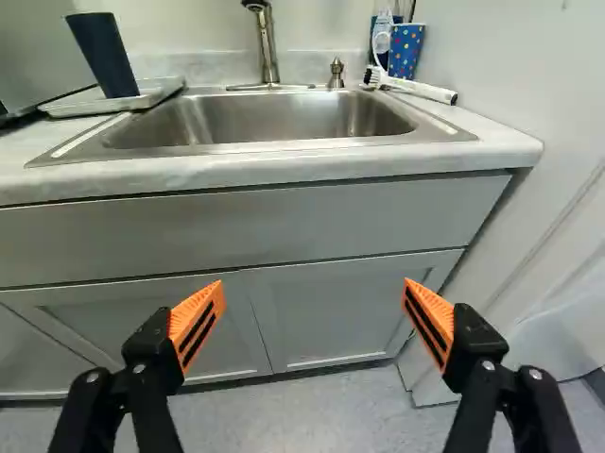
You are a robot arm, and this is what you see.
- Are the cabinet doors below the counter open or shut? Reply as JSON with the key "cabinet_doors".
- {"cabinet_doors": "shut"}
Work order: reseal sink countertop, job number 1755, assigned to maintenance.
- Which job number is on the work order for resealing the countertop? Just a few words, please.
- Job number 1755
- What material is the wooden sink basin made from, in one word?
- Metal
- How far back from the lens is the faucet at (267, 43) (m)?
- 0.626 meters
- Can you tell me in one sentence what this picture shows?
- Two orange-tipped gripper fingers are in front of a light countertop with a metal sink, a faucet, a brush and a polka-dot cup, above grey cabinets.
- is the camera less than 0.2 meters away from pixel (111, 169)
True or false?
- False
